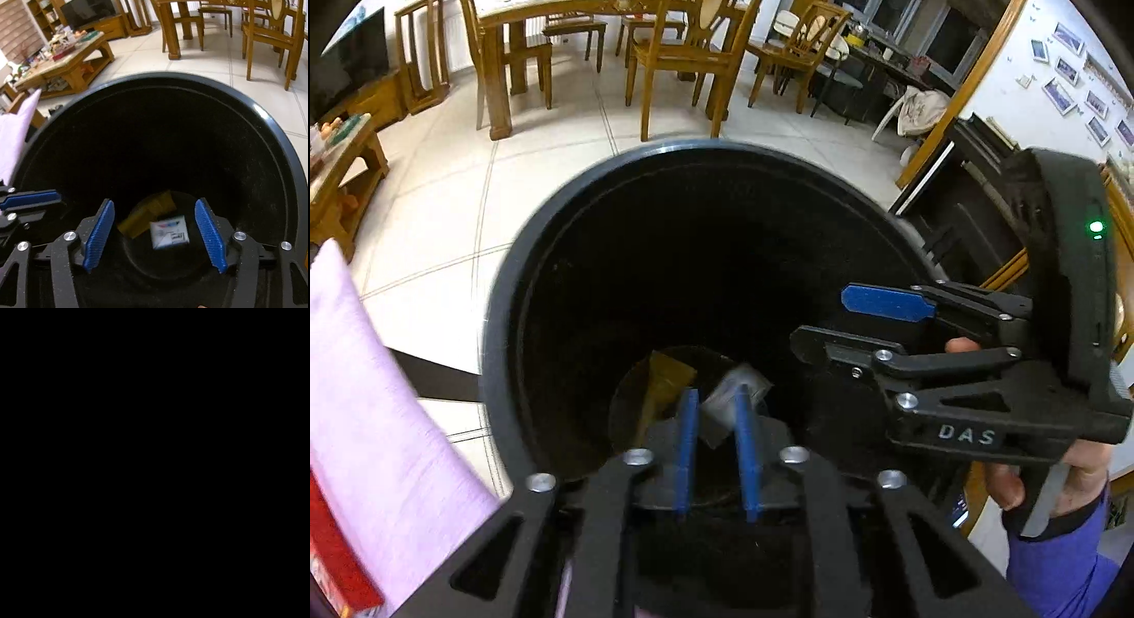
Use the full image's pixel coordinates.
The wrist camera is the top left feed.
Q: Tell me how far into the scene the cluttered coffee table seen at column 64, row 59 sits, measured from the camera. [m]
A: 1.360 metres
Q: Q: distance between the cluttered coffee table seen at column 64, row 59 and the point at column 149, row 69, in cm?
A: 90.1 centimetres
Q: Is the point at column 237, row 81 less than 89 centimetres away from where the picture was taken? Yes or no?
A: no
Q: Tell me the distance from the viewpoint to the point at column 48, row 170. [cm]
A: 17.4 centimetres
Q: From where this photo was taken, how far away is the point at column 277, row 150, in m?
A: 0.126 metres
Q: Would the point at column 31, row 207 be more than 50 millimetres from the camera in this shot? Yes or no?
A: yes
